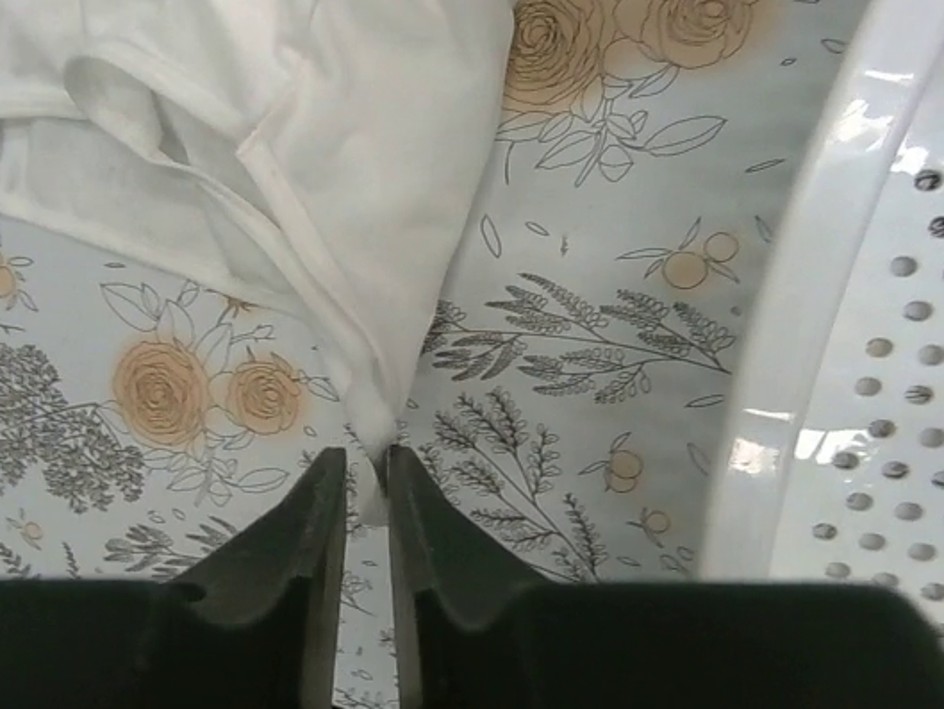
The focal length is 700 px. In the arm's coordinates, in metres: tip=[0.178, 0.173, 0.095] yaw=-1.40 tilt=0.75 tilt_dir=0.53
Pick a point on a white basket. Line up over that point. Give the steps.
White basket: at (830, 477)
Where the gripper would land: (451, 391)
Offset right in the image ≈ 0.108 m
Offset up in the image ≈ -0.018 m
Image right, in the arm's axes = (cos(yaw), sin(yaw)) = (cos(-1.40), sin(-1.40)) = (0.170, -0.985)
Image up, in the arm's axes = (-sin(yaw), cos(yaw)) = (0.985, 0.170)
Move = offset right * image right + offset up * image up = 0.108 * (0.170, -0.985) + (-0.018) * (0.985, 0.170) = (0.001, -0.109) m
Goal = tip + move = (0.178, 0.173) + (0.001, -0.109) = (0.179, 0.064) m
Distance to move = sqrt(0.001^2 + (-0.109)^2) = 0.109 m
Already lined up (within 0.02 m)? 0.109 >= 0.02, so no
